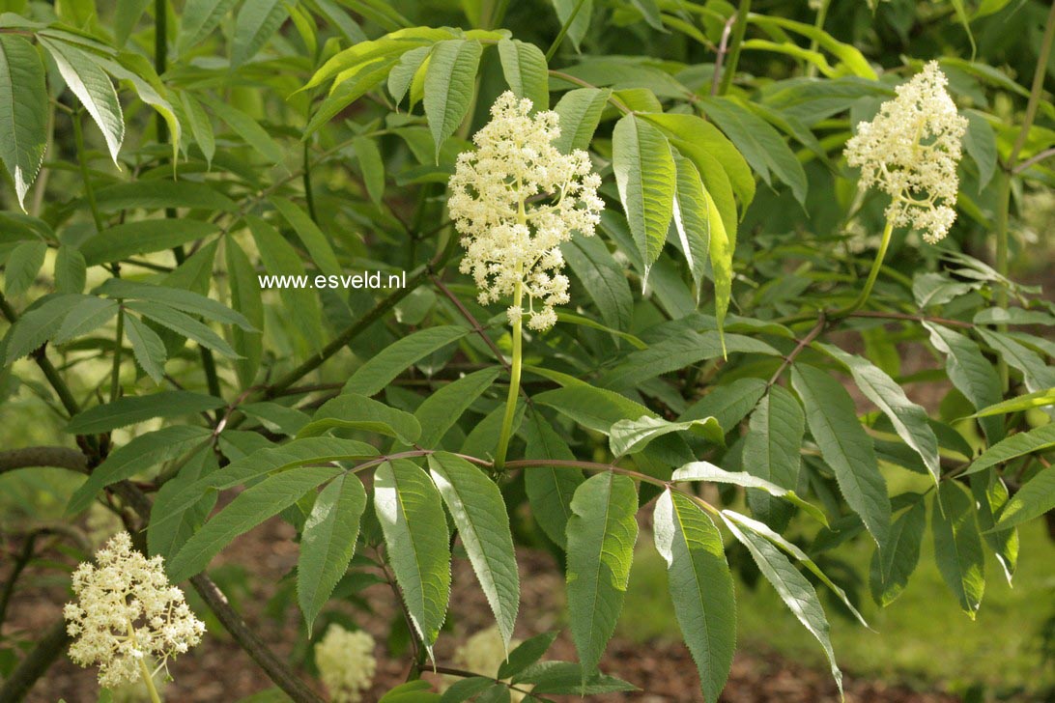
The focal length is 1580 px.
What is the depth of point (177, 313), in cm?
66.0
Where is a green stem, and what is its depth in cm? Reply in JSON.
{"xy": [1004, 262], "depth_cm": 84.9}
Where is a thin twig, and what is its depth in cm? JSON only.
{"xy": [800, 347], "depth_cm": 70.6}
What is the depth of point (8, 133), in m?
0.595
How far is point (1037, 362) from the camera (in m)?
0.708
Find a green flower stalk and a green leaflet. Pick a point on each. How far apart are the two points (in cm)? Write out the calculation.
Green flower stalk: pixel (520, 221), depth ~ 59.9 cm
Green leaflet: pixel (263, 465), depth ~ 57.7 cm
Offset across the image ~ 13.1 cm
Depth offset = 59.9 - 57.7 = 2.2 cm
Distance = sqrt(offset across the image**2 + depth offset**2) = sqrt(13.1**2 + 2.2**2) = 13.3 cm
